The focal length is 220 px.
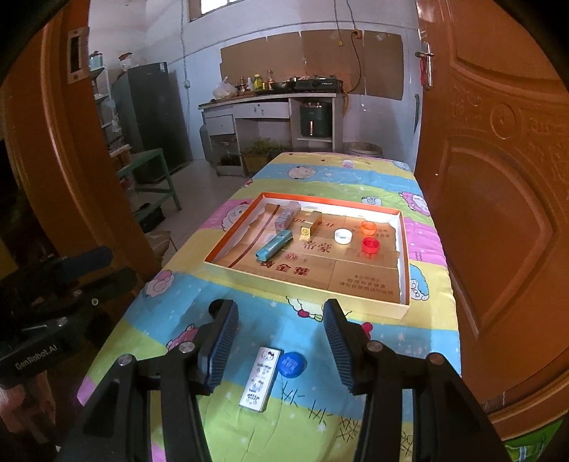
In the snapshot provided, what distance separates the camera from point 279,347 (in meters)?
0.245

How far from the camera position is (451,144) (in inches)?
18.36

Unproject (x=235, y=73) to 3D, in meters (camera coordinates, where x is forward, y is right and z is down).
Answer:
(1.696, -0.496, -1.833)

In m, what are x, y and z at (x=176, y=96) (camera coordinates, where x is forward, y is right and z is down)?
(2.040, -1.358, -1.947)

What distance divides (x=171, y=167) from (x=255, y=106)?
1593mm

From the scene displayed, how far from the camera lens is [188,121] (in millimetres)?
2297

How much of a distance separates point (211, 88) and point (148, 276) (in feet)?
8.251

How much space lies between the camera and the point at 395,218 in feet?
1.286

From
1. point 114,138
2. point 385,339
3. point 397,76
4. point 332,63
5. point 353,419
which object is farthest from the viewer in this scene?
point 114,138

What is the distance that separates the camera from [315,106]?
1395 mm

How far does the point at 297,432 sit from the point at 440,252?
372 mm

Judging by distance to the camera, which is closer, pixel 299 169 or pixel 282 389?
pixel 282 389

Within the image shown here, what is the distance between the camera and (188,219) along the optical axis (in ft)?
4.959

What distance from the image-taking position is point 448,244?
0.569 meters

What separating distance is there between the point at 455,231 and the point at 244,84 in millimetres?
2225

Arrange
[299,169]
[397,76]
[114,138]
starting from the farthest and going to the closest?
[114,138], [397,76], [299,169]

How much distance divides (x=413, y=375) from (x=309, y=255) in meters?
0.294

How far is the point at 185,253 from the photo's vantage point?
0.392 m

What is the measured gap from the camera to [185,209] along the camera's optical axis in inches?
64.68

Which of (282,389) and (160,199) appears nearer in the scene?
(282,389)

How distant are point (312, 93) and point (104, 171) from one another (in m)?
1.427

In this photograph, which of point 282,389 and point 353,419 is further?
point 282,389

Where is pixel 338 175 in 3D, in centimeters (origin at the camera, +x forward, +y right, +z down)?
(59.3, 16.2, -21.0)
